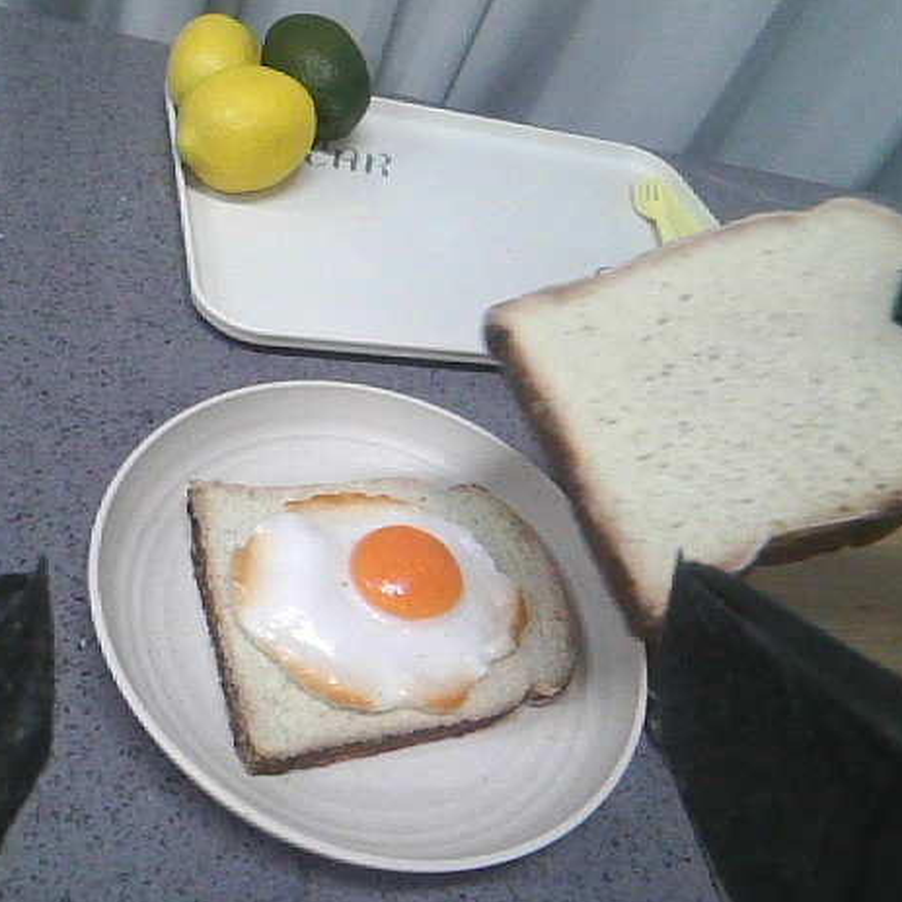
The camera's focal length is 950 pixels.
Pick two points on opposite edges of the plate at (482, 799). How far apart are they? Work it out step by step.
True size ~ 19.2 cm
Edge pixels: (238, 392), (484, 866)
Size in the image = sqrt((484 - 238)**2 + (866 - 392)**2) = 534 px
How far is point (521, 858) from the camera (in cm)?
30.2
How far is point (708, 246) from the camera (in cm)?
31.8
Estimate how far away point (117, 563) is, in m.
0.32
